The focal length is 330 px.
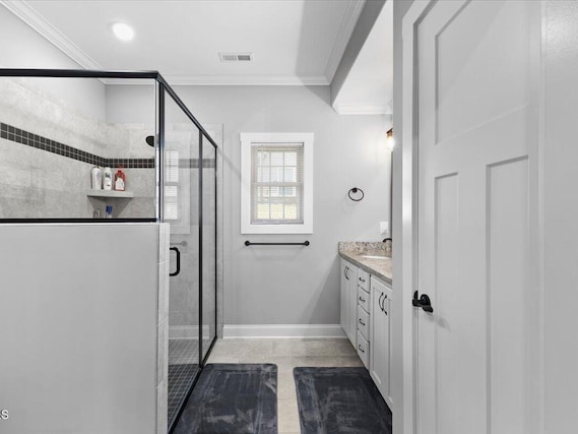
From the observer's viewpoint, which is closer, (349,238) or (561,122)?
(561,122)

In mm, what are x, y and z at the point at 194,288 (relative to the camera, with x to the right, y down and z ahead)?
(-697, 522, 2380)

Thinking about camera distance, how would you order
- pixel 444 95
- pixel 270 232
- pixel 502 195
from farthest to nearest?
1. pixel 270 232
2. pixel 444 95
3. pixel 502 195

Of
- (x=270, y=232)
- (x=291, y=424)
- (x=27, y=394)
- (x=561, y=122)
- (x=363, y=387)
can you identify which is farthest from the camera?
(x=270, y=232)

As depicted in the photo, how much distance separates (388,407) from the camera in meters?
1.96

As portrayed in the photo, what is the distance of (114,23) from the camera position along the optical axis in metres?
2.39

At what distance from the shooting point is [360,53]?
90.7 inches

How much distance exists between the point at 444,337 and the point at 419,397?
35 cm

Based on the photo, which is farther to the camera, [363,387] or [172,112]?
[363,387]

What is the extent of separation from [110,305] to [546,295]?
1.64 m

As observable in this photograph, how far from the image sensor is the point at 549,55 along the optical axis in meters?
0.67

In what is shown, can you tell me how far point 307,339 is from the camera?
3.26 metres

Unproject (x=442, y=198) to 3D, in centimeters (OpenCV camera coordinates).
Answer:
(52, -6, 113)

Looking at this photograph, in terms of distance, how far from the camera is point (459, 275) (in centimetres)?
103

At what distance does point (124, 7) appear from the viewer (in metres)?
2.20

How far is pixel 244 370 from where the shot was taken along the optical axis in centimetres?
257

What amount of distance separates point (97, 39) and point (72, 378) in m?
2.50

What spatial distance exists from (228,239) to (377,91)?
2004 mm

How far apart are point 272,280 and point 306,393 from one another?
4.23 feet

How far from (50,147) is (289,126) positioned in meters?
2.15

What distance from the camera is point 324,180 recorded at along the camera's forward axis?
11.0 ft

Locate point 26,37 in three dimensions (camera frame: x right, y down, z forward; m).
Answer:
(-1.90, -1.31, 2.31)

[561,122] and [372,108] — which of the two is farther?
[372,108]
